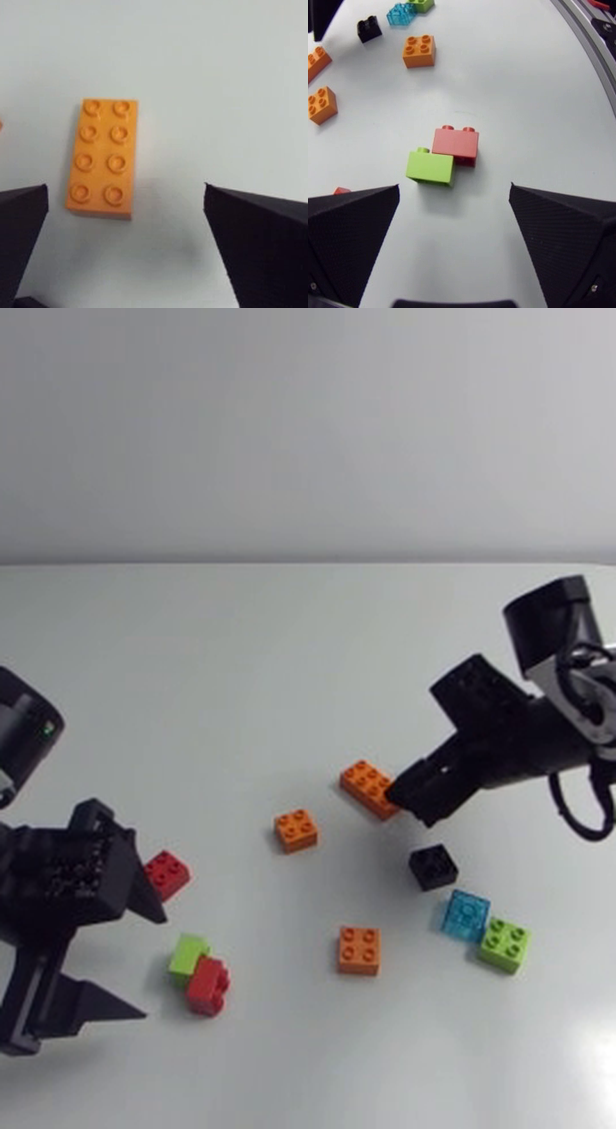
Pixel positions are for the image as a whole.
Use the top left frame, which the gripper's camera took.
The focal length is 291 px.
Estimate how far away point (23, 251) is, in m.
0.09
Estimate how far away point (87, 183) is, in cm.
13.7
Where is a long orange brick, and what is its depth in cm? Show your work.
Pixel: (103, 153)
Edge pixels: (72, 155), (133, 159)
Size in pixels = √((133 - 72)² + (159 - 155)²) = 61 px
True size ≈ 3.0 cm
Depth = focal length · true size / size in pixels = 291 · 3.0 / 61 = 14.3 cm
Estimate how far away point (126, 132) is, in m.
0.15
